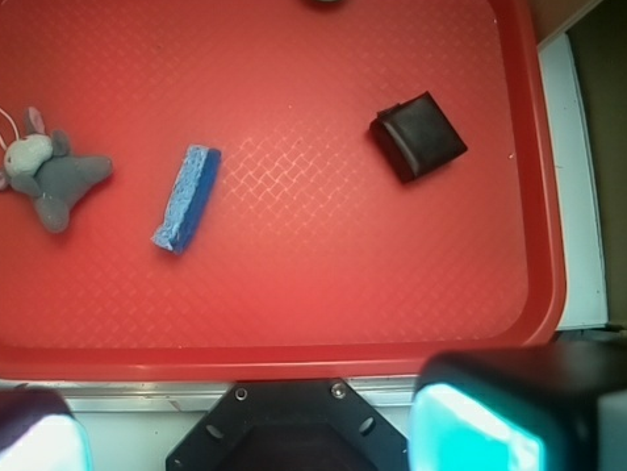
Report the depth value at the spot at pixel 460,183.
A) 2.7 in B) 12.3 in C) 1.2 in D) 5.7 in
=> B
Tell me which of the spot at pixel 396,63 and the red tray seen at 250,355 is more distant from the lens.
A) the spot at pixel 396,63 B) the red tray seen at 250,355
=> A
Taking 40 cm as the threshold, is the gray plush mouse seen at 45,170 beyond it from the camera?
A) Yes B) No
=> B
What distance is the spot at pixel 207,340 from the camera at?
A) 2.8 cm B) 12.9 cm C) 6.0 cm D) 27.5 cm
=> D
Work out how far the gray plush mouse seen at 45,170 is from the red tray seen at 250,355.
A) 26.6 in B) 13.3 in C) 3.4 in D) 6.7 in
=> D
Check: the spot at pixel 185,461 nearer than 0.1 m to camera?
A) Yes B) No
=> B
